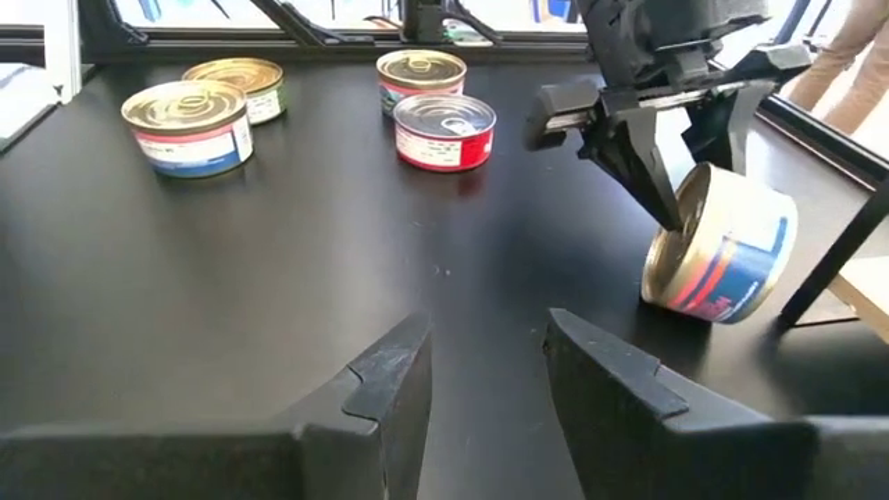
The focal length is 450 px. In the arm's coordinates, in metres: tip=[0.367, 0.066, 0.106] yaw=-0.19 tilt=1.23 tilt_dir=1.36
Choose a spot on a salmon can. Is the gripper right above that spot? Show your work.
Salmon can: pixel (442, 122)
Spot straight below the gripper: below the picture
Gap right in the picture ≈ -0.014 m
Gap up in the picture ≈ 0.280 m
Picture right, in the arm's axes = (cos(yaw), sin(yaw)) = (cos(-0.19), sin(-0.19)) = (0.982, -0.189)
Picture up, in the arm's axes = (-sin(yaw), cos(yaw)) = (0.189, 0.982)
Move = gap right * picture right + gap up * picture up = -0.014 * (0.982, -0.189) + 0.280 * (0.189, 0.982) = (0.039, 0.278) m
New position = tip + move = (0.367, 0.066) + (0.039, 0.278) = (0.406, 0.344) m
Length of the move = sqrt(0.039^2 + 0.278^2) = 0.281 m
Lined up (within 0.02 m)? 0.281 >= 0.02, so no
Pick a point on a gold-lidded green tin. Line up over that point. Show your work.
Gold-lidded green tin: pixel (254, 75)
Spot straight below the gripper: below the picture
Gap right in the picture ≈ -0.192 m
Gap up in the picture ≈ 0.356 m
Picture right, in the arm's axes = (cos(yaw), sin(yaw)) = (cos(-0.19), sin(-0.19)) = (0.982, -0.189)
Picture up, in the arm's axes = (-sin(yaw), cos(yaw)) = (0.189, 0.982)
Move = gap right * picture right + gap up * picture up = -0.192 * (0.982, -0.189) + 0.356 * (0.189, 0.982) = (-0.121, 0.386) m
New position = tip + move = (0.367, 0.066) + (-0.121, 0.386) = (0.246, 0.452) m
Length of the move = sqrt((-0.121)^2 + 0.386^2) = 0.405 m
Lined up before moving (within 0.02 m)? 0.405 >= 0.02, so no
